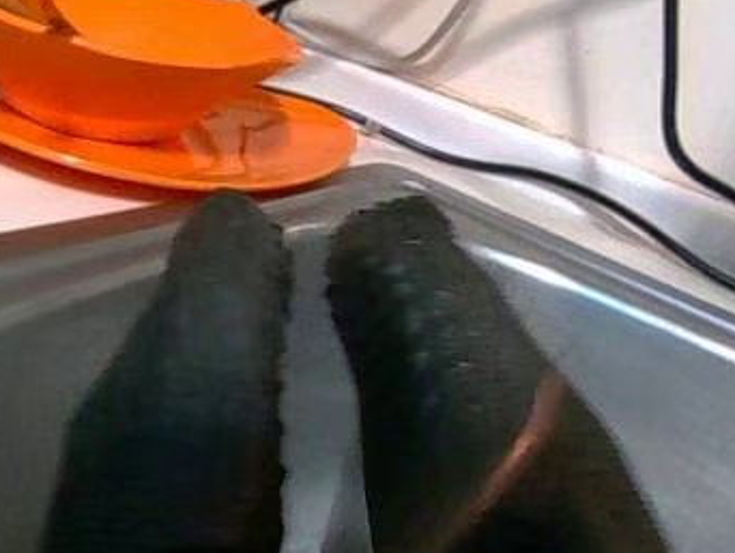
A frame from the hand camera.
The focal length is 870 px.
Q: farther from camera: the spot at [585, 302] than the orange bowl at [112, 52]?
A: Yes
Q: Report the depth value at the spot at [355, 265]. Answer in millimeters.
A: Its depth is about 88 millimeters.
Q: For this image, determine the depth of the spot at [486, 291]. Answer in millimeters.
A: Around 82 millimeters.
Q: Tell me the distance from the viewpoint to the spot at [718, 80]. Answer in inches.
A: That's 19 inches.
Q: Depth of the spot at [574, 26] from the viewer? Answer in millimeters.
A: Around 503 millimeters.
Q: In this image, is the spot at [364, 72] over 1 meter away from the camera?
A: No
